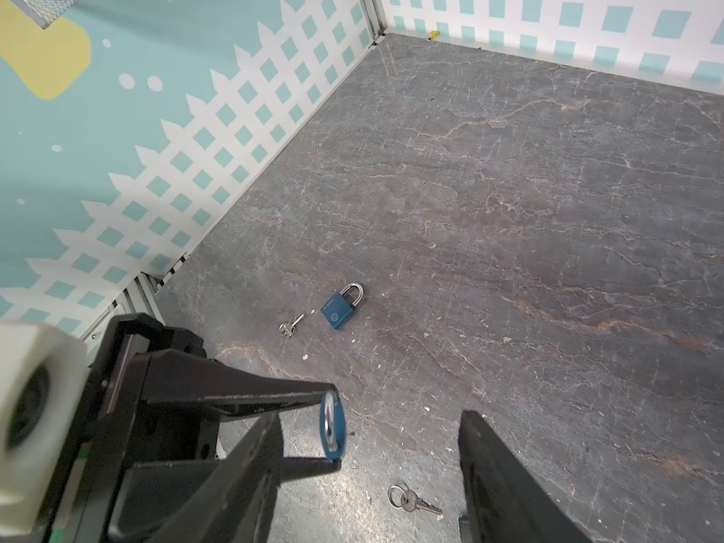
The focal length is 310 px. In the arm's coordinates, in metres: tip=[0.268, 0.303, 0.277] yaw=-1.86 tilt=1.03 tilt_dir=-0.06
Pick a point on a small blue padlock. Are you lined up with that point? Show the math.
Small blue padlock: at (337, 310)
Going straight down, the gripper lands at: (456, 442)
Gap right in the image ~ -0.135 m
Gap up in the image ~ 0.146 m
Image right, in the arm's axes = (cos(yaw), sin(yaw)) = (cos(-1.86), sin(-1.86)) = (-0.285, -0.958)
Image up, in the arm's axes = (-sin(yaw), cos(yaw)) = (0.958, -0.285)
Move = gap right * image right + gap up * image up = -0.135 * (-0.285, -0.958) + 0.146 * (0.958, -0.285) = (0.178, 0.088) m
Target = tip + move = (0.268, 0.303) + (0.178, 0.088) = (0.446, 0.391) m
Length of the move = sqrt(0.178**2 + 0.088**2) = 0.199 m
Lined up (within 0.02 m)? 0.199 >= 0.02, so no
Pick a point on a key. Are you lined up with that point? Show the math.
Key: at (285, 327)
Going straight down, the gripper lands at: (456, 442)
Gap right in the image ~ -0.220 m
Gap up in the image ~ 0.137 m
Image right, in the arm's axes = (cos(yaw), sin(yaw)) = (cos(-1.86), sin(-1.86)) = (-0.285, -0.958)
Image up, in the arm's axes = (-sin(yaw), cos(yaw)) = (0.958, -0.285)
Move = gap right * image right + gap up * image up = -0.220 * (-0.285, -0.958) + 0.137 * (0.958, -0.285) = (0.194, 0.172) m
Target = tip + move = (0.268, 0.303) + (0.194, 0.172) = (0.462, 0.475) m
Length of the move = sqrt(0.194**2 + 0.172**2) = 0.259 m
Lined up (within 0.02 m)? 0.259 >= 0.02, so no
